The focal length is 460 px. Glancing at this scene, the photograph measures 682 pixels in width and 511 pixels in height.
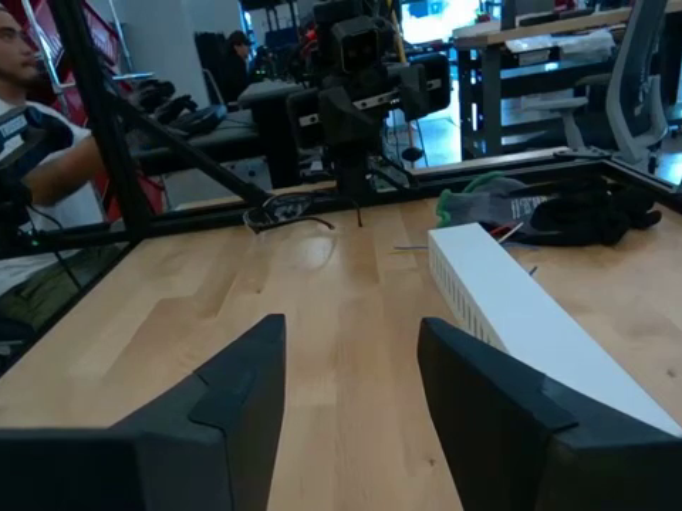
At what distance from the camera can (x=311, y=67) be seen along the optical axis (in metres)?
0.566

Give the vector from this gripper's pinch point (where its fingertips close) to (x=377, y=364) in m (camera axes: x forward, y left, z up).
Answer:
(0.292, -0.027, -0.075)

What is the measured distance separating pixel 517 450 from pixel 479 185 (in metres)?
0.628

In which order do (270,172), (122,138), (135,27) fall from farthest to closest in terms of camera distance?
(135,27) > (270,172) > (122,138)

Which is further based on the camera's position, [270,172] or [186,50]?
[186,50]

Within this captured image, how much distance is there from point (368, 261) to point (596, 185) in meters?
0.312

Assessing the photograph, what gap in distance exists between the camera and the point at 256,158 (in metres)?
1.128

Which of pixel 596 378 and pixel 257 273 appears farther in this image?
pixel 257 273

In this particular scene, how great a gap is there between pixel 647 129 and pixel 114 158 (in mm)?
2498

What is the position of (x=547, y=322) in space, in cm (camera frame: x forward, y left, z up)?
(31.9, -13.9, -4.6)

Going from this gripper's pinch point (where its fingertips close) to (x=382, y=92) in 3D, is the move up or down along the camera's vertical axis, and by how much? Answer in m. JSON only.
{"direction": "up", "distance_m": 0.207}

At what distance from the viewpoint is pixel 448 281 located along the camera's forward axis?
16.78 inches

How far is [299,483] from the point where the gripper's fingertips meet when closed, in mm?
223

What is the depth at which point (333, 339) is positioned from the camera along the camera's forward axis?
17.26 inches

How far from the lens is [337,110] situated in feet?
1.704

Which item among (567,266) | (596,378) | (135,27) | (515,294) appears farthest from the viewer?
(135,27)

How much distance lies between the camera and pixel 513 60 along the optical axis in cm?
288.9

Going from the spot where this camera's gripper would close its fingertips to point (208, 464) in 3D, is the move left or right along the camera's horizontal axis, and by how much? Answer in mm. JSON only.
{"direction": "left", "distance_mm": 20}

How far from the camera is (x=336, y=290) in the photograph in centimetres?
52.5

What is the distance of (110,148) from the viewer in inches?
26.34

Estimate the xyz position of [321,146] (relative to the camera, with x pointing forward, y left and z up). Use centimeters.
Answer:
(56.9, 2.4, 13.4)

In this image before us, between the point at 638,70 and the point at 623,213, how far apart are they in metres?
2.150

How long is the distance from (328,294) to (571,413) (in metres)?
0.454

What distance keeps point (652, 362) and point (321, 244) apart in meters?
0.410

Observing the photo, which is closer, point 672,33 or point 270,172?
point 270,172

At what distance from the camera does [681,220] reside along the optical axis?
587 mm

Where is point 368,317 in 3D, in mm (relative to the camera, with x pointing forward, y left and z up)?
(466, -27, -62)
